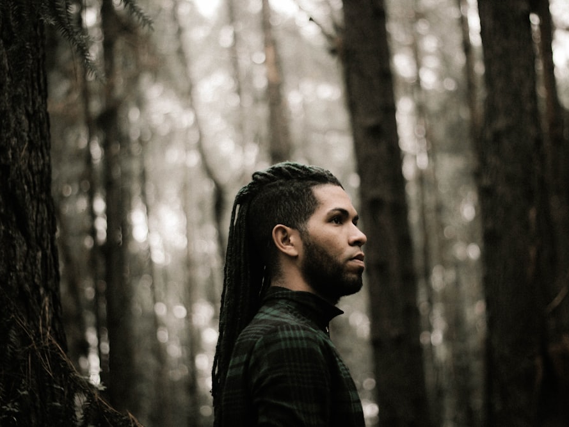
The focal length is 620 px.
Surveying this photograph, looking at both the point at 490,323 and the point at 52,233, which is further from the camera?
the point at 490,323

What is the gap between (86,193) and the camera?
1637 centimetres

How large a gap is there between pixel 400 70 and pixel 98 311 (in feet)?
39.7

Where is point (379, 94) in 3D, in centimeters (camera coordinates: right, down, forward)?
(105, -131, 680)

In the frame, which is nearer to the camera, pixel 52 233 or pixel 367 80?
pixel 52 233

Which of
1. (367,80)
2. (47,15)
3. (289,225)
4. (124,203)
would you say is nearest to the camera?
(289,225)

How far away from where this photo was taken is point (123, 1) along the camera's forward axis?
3.46m

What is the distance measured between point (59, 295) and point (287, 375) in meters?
1.69

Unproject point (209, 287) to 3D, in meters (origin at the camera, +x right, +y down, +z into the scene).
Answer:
(-3.71, 3.68, 30.59)

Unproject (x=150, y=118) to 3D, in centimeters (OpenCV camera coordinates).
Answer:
(-505, -356, 2316)

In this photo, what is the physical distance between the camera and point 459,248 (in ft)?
93.3

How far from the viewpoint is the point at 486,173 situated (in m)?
5.49

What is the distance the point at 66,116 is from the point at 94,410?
10860 mm

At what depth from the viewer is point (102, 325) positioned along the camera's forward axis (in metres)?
15.4

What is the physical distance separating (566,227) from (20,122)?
8.09 metres

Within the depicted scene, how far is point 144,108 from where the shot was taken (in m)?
20.6

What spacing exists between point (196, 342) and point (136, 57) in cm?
1516

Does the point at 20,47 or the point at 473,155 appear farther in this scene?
the point at 473,155

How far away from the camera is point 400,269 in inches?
279

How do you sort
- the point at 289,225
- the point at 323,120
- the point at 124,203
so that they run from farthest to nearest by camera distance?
the point at 323,120 > the point at 124,203 > the point at 289,225

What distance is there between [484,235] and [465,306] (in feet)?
83.2

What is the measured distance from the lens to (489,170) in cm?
542

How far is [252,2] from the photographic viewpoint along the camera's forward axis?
699 inches
